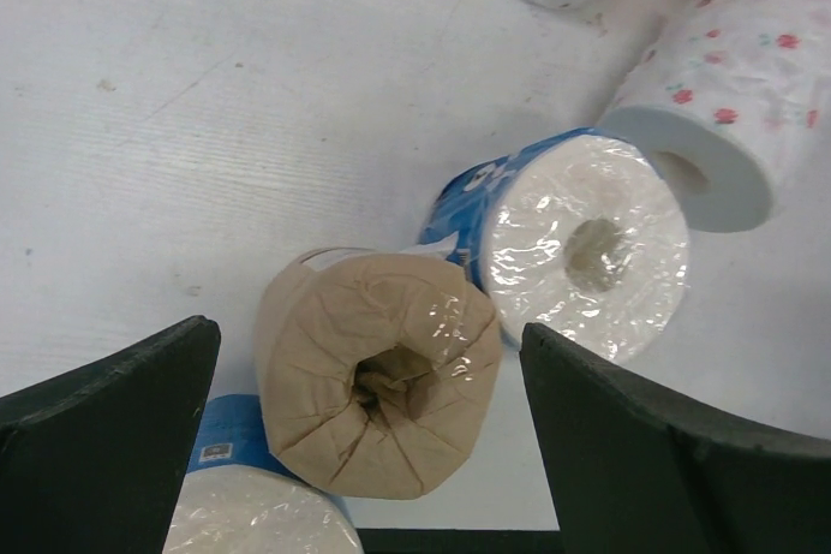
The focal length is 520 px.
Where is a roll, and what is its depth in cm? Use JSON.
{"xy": [757, 67], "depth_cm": 25.7}
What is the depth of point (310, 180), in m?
0.309
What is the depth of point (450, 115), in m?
0.327
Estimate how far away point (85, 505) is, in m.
0.086
